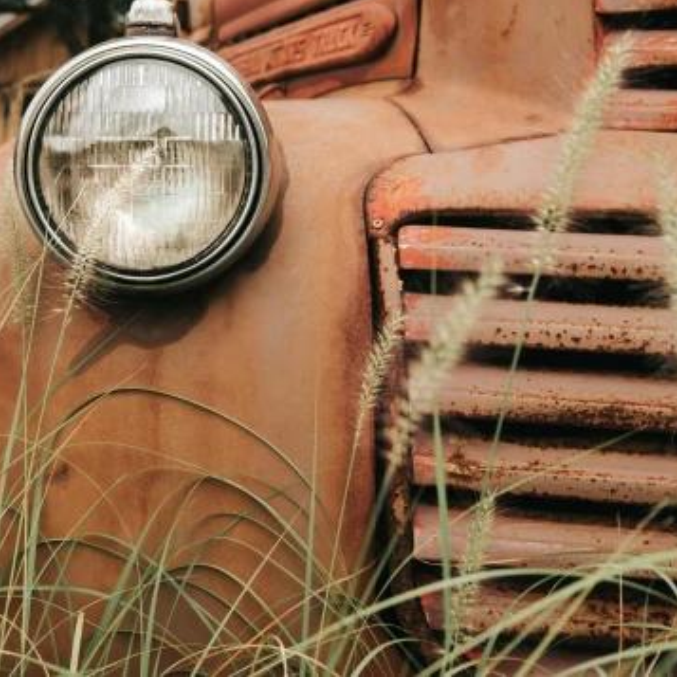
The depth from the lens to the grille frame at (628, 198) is one hundred four centimetres.
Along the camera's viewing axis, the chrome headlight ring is one hundred four centimetres out.
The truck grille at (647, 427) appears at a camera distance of ninety-eight centimetres.
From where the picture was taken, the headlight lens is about one hundred two centimetres away.
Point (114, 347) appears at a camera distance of one hundred seven centimetres.
